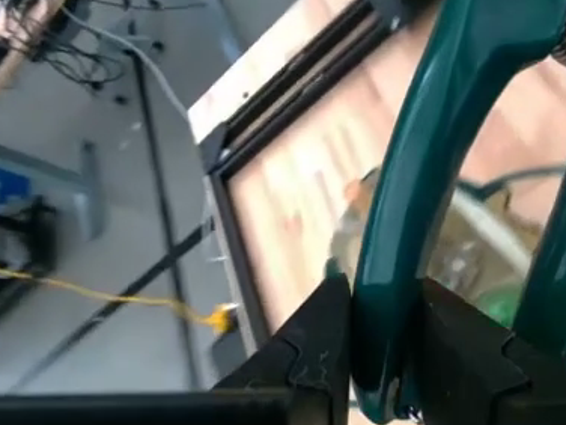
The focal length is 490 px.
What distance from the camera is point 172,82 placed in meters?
2.62

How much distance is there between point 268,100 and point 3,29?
1.59m

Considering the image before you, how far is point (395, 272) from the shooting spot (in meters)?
0.09

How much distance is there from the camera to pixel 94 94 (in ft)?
10.38

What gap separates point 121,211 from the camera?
2576mm

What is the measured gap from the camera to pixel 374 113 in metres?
0.56

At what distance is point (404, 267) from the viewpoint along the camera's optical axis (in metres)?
0.09

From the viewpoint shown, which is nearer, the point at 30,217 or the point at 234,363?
the point at 234,363

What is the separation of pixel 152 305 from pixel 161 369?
292mm

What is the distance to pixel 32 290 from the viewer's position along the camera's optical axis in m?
2.93

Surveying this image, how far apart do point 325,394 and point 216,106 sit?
2.449ft

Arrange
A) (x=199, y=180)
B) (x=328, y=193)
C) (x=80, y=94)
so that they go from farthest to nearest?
1. (x=80, y=94)
2. (x=199, y=180)
3. (x=328, y=193)

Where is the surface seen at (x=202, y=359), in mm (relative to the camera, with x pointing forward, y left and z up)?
(1865, 297, -551)

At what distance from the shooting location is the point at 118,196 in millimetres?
2638

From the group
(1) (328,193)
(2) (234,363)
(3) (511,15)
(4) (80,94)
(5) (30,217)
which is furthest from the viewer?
(4) (80,94)

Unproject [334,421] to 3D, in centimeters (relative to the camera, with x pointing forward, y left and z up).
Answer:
(6.7, -0.7, -2.9)

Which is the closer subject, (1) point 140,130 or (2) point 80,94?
(1) point 140,130

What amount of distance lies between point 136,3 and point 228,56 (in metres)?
1.13

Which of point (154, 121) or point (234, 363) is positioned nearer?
point (234, 363)

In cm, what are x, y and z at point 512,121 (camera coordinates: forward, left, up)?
(44.4, -21.9, 8.7)

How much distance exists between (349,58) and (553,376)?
581mm

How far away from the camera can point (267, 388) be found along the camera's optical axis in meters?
0.06

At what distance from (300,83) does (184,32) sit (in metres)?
2.25
